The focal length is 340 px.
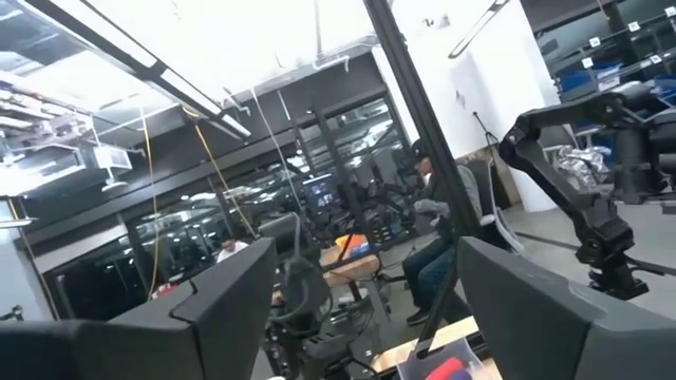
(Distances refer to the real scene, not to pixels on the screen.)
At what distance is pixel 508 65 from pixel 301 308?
4.31 m

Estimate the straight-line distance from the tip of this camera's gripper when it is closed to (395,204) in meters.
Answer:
2.06

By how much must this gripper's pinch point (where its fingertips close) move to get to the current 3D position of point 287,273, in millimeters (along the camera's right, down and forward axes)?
(-88, 101, 402)

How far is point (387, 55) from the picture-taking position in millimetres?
693

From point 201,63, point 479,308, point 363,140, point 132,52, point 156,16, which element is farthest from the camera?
point 363,140

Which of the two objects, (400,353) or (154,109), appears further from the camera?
(154,109)

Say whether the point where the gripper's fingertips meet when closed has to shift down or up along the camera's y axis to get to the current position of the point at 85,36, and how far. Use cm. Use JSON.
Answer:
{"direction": "up", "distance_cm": 77.5}

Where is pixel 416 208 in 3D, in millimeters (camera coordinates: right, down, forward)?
(453, 90, 2032)

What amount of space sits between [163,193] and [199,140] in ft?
2.75

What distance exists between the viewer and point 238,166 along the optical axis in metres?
4.50

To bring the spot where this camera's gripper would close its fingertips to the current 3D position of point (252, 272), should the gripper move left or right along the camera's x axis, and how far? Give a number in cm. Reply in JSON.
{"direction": "left", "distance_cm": 3.1}

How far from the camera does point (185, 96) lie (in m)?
2.66

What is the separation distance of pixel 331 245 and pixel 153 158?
132.97 inches

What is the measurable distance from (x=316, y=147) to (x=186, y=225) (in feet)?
6.48

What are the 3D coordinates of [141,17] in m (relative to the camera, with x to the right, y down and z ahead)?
(-1.591, -1.406, 2.701)

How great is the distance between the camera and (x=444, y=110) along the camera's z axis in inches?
166.19

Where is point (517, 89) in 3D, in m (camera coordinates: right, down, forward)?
(2.048, -1.208, 3.937)

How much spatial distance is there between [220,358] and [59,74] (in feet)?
12.86

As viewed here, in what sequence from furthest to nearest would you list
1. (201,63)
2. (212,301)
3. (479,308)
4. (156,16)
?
(201,63) > (156,16) > (479,308) > (212,301)

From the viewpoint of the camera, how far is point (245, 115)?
454.5cm

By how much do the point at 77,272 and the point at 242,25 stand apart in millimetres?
3740

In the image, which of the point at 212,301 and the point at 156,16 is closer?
the point at 212,301

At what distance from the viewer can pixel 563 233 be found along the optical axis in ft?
11.42

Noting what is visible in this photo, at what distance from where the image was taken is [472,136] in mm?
4187

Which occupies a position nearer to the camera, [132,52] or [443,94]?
[132,52]

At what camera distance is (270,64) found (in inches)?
162.20

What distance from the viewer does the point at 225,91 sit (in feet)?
14.00
